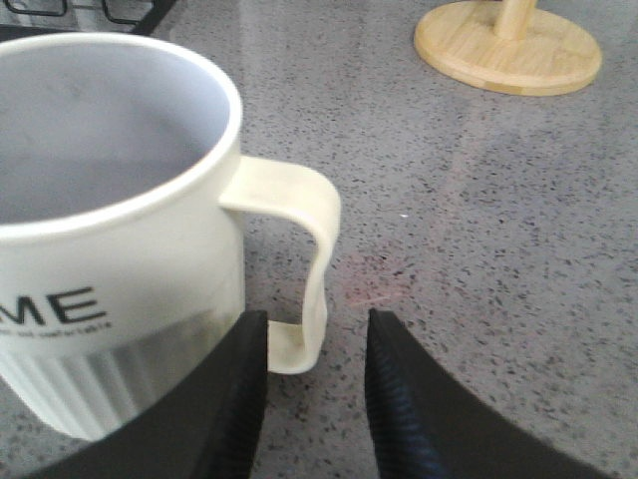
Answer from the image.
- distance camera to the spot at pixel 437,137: 29 centimetres.
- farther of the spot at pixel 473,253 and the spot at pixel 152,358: The spot at pixel 473,253.
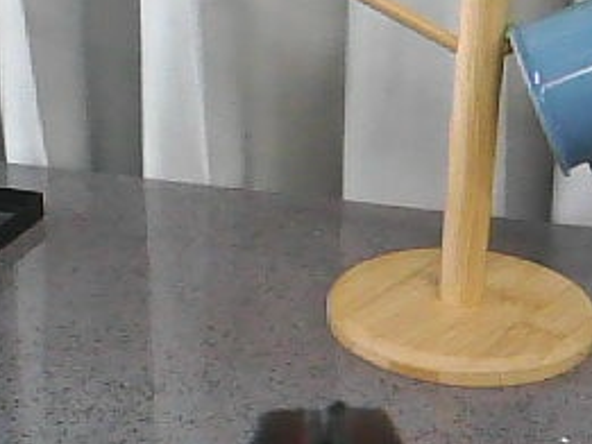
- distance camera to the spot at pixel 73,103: 77 centimetres.
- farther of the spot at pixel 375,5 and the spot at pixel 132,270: The spot at pixel 132,270.
